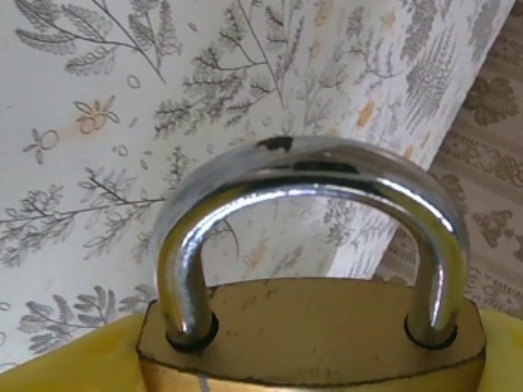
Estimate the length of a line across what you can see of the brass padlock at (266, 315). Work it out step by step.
True size ~ 5.0 cm
Opposite edges: (146, 315), (477, 315)
Apparent size = 477 - 146 = 331 px
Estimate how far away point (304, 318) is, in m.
0.085
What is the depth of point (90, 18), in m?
0.148
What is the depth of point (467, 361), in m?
0.079
